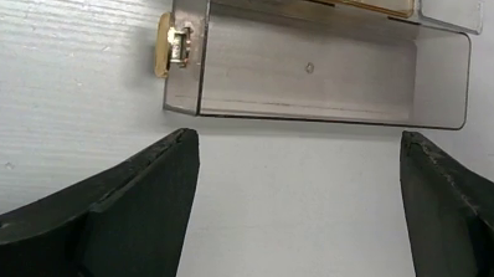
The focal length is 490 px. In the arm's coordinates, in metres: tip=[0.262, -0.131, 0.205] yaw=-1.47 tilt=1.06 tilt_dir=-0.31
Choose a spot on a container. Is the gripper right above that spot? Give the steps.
Container: pixel (324, 82)
Going straight down, the gripper lands at: (130, 123)
Offset right in the image ≈ 0.147 m
Offset up in the image ≈ 0.029 m
Image right, in the arm's axes = (cos(yaw), sin(yaw)) = (cos(-1.47), sin(-1.47)) = (0.101, -0.995)
Image up, in the arm's axes = (-sin(yaw), cos(yaw)) = (0.995, 0.101)
Move = offset right * image right + offset up * image up = 0.147 * (0.101, -0.995) + 0.029 * (0.995, 0.101) = (0.044, -0.143) m
Target = tip + move = (0.262, -0.131) + (0.044, -0.143) = (0.306, -0.274) m
Length of the move = sqrt(0.044^2 + (-0.143)^2) = 0.150 m
Lined up (within 0.02 m)? 0.150 >= 0.02, so no
